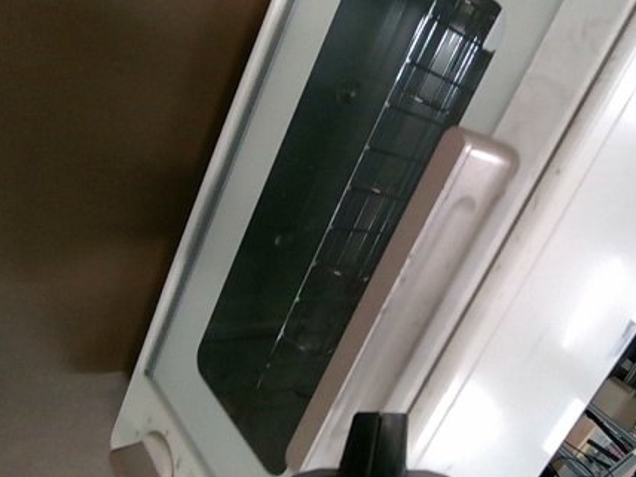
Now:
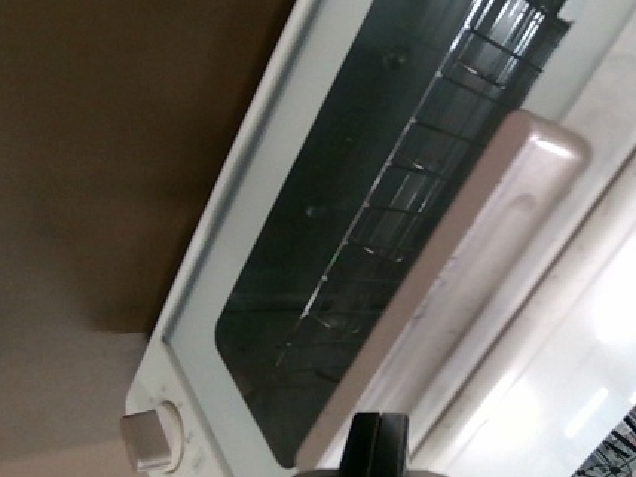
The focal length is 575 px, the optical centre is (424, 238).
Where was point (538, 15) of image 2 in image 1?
[472, 46]
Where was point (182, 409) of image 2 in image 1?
[169, 437]
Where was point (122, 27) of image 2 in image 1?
[93, 81]
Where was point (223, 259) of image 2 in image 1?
[200, 289]
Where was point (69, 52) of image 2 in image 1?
[44, 107]
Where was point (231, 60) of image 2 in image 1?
[195, 104]
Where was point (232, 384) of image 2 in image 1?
[217, 405]
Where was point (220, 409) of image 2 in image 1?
[207, 431]
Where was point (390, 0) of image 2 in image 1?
[338, 42]
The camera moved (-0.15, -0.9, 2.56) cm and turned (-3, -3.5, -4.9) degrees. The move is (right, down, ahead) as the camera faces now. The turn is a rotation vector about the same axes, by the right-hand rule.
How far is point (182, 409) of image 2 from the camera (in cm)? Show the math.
In image 1: (169, 437)
Lens distortion: small
Without the rotation = (169, 437) rotated by (3, 3.5, 4.9) degrees = (199, 379)
Parallax in y = 379 - 409 = -30 px
Pixels from centre = 379 - 238 = 141 px
Depth = (focal length * move down - pixels from centre * move ahead) / parallax = (575 * (-0.9) - 141 * 2.56) / (-30) = (-517.5 - 360.96) / (-30) = -878.46 / (-30) = 29.3 cm
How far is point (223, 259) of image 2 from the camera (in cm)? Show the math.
In image 1: (200, 289)
Lens distortion: small
Without the rotation = (200, 289) rotated by (3, 3.5, 4.9) degrees = (238, 241)
Parallax in y = 241 - 259 = -18 px
Pixels from centre = 241 - 238 = 3 px
Depth = (focal length * move down - pixels from centre * move ahead) / parallax = (575 * (-0.9) - 3 * 2.56) / (-18) = (-517.5 - 7.68) / (-18) = -525.18 / (-18) = 29.2 cm
